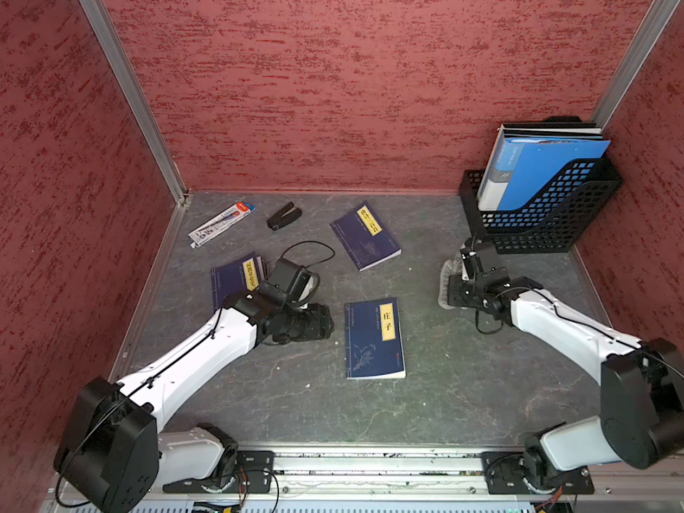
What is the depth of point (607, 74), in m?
0.965
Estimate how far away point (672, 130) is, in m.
0.827
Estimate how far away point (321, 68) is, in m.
0.940
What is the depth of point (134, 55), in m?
0.926
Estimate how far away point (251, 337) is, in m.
0.566
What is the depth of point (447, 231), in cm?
114.4
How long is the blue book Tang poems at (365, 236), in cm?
18.8
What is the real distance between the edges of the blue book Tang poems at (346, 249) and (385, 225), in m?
0.129
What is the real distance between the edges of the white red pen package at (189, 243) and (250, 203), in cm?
20.9
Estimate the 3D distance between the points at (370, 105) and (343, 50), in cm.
15.8
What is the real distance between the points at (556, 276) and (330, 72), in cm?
78.9
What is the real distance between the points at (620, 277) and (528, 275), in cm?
21.1
